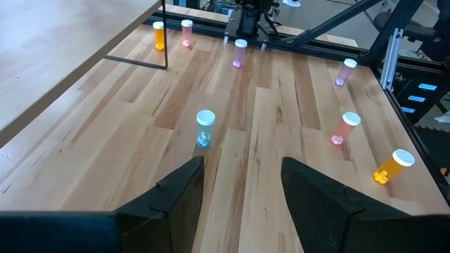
Input: Would tapping the pale round cap at (402, 155) from the right move it closer to the middle of the image?
Output: yes
Input: If this photo were mirrored horizontally, on which side of the pale round cap at (402, 155) would the gripper appear, right or left?
Output: right
